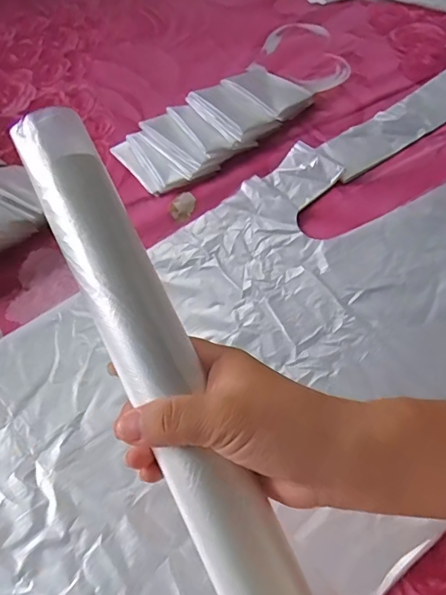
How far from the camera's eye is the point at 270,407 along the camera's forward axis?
0.204 m

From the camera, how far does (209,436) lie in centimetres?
19.8

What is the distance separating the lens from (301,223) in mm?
417

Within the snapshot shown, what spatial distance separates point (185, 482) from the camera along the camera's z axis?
8.65 inches

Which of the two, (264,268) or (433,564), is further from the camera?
(264,268)

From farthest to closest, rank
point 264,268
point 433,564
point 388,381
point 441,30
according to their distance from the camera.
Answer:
1. point 441,30
2. point 264,268
3. point 388,381
4. point 433,564

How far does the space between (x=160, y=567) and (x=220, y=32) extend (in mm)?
567

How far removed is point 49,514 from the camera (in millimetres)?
307

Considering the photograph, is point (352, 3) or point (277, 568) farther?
point (352, 3)

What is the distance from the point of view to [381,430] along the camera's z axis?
0.683 ft

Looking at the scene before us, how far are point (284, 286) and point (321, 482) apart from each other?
0.202 meters

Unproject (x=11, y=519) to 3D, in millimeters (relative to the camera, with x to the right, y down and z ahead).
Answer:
(-140, 147, 306)

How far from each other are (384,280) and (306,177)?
12.7cm

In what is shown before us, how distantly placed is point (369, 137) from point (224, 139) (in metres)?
0.144

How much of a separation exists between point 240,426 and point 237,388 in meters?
0.019

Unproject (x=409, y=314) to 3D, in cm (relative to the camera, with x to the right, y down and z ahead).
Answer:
(14.7, 1.4, 36.6)

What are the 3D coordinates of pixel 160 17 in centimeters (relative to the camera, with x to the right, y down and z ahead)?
(-7.9, -35.8, 59.0)

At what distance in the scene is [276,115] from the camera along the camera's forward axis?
1.520 ft

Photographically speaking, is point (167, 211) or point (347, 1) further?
point (347, 1)

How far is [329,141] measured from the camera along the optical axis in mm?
461

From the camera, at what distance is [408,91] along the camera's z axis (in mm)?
490

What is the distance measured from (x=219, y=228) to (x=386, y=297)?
157mm

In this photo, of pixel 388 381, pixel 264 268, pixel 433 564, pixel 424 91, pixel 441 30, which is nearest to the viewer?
pixel 433 564
